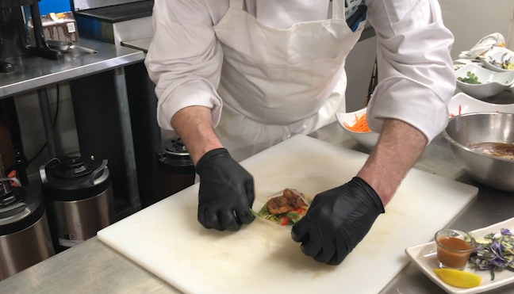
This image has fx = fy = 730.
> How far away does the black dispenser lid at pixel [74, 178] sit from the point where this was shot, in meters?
Around 2.042 m.
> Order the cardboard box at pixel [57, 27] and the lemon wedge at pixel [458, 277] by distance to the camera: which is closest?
The lemon wedge.
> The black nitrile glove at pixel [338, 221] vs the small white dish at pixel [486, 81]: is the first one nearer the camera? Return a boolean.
true
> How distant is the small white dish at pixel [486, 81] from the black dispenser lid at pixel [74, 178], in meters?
1.151 m or so.
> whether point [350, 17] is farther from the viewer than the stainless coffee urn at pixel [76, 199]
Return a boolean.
false
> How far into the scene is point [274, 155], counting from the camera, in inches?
It's about 61.5 in away.
